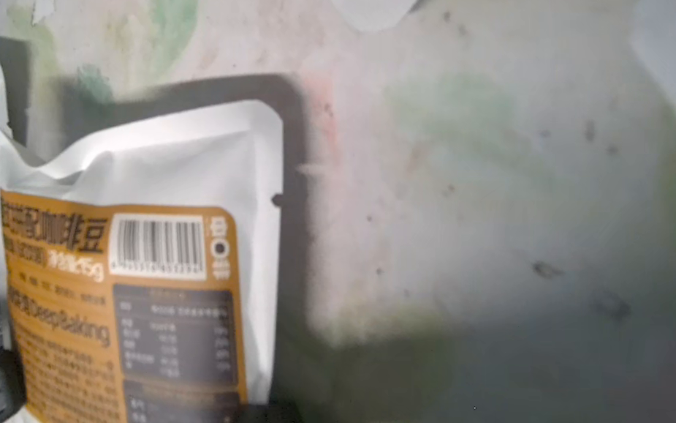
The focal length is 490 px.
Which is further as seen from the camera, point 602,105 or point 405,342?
point 405,342

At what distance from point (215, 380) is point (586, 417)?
60mm

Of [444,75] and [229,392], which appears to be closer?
[444,75]

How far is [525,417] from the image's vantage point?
0.264 feet

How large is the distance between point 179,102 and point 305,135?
36 millimetres

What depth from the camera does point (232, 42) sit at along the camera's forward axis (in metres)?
0.096

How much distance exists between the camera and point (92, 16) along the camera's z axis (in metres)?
0.121

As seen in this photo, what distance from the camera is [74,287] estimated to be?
107 millimetres

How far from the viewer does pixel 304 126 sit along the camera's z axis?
0.091 metres

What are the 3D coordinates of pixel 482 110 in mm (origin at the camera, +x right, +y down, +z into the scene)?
(20, -14, 75)

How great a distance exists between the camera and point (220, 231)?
3.63 inches

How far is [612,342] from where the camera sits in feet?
0.238

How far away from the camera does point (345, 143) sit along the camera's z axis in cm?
8.7

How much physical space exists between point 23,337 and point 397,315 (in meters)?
0.103

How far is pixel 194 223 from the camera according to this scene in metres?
0.093

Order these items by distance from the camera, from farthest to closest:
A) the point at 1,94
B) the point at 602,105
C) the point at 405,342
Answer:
1. the point at 1,94
2. the point at 405,342
3. the point at 602,105

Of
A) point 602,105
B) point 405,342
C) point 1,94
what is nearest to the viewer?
point 602,105

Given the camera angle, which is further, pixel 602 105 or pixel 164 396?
pixel 164 396

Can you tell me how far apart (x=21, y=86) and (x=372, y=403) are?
141 mm

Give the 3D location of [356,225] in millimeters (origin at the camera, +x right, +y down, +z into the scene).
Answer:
(3, 2, 89)

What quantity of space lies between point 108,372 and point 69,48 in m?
0.084

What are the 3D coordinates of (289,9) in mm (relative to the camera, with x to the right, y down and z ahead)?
(-9, -35, 88)

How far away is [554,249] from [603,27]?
1.09 inches
